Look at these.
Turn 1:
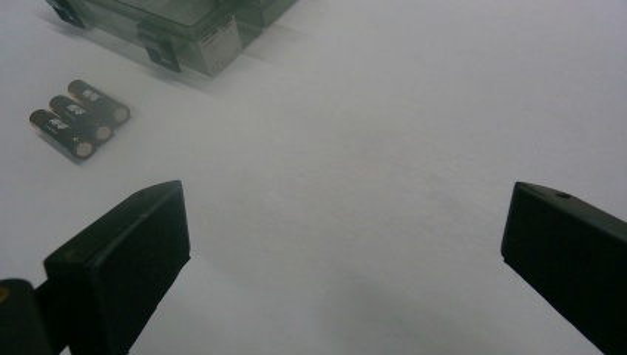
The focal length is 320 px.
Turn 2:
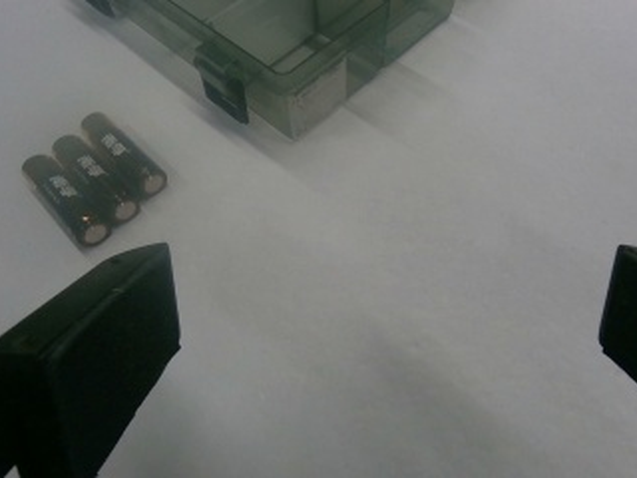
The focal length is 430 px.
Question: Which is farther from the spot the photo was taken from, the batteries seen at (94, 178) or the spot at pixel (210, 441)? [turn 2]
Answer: The batteries seen at (94, 178)

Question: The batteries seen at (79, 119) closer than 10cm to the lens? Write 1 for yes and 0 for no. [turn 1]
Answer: 0

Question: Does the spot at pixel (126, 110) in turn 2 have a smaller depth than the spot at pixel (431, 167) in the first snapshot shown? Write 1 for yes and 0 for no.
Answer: 0

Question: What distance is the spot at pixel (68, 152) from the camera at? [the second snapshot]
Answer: Approximately 19.4cm

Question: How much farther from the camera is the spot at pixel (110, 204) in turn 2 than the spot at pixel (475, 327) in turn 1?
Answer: 4.5cm

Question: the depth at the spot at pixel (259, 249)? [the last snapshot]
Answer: Approximately 18.2cm

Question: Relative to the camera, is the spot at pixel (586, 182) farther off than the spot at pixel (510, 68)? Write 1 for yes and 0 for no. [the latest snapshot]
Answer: 0

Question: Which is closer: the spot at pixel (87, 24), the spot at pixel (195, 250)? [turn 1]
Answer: The spot at pixel (195, 250)

